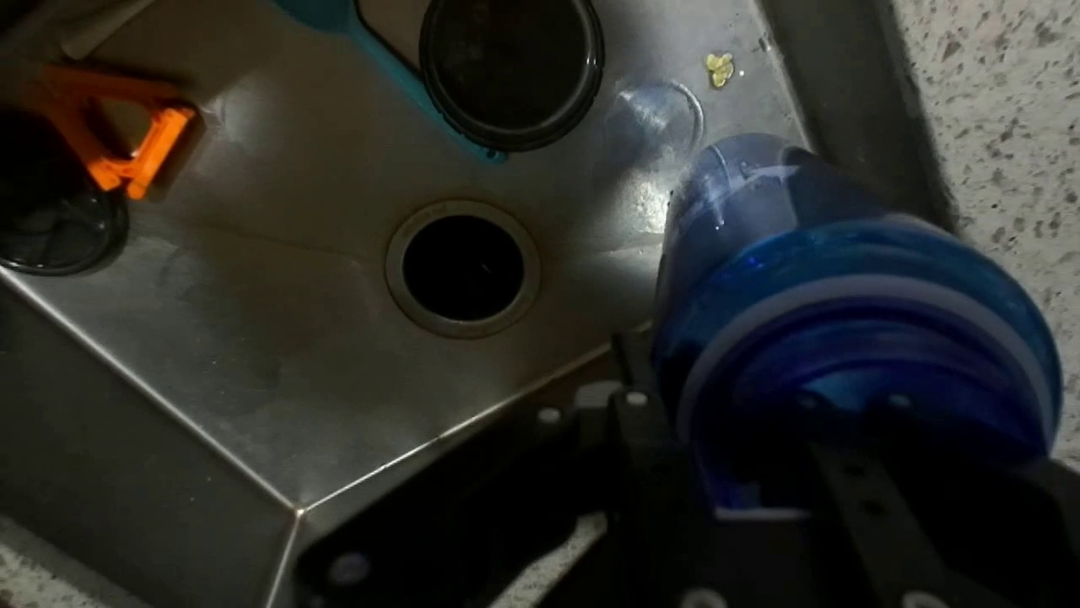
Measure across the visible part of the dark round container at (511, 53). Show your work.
Real size ≈ 10.9 cm
Edges: (423, 75), (601, 75)
Apparent size = 601 - 423 = 178 px
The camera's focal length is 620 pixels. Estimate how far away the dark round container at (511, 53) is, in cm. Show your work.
Distance from the camera = focal length * real size / apparent size = 620 * 10.9 / 178 = 38.0 cm
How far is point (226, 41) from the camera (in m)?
0.376
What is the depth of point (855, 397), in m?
0.120
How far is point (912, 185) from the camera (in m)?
0.309
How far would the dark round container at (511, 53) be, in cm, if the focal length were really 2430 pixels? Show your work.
Distance from the camera = focal length * real size / apparent size = 2430 * 10.9 / 178 = 148.8 cm
